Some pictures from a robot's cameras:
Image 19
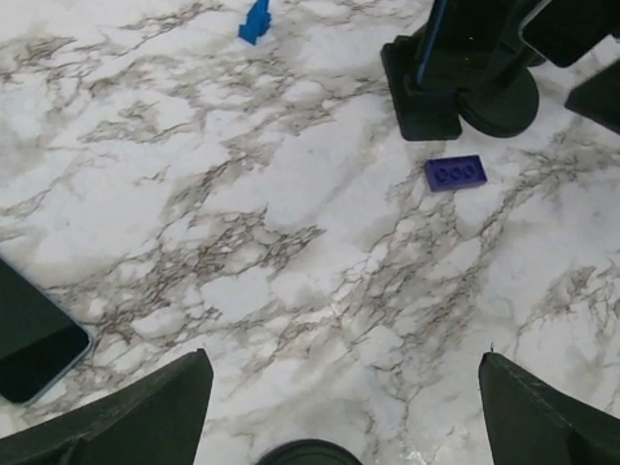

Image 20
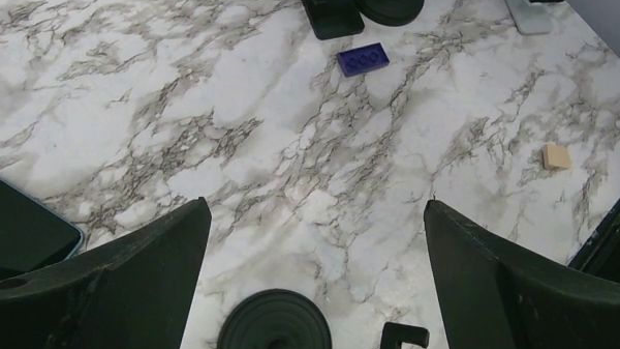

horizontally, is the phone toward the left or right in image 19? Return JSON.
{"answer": "left"}

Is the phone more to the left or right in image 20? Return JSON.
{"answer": "left"}

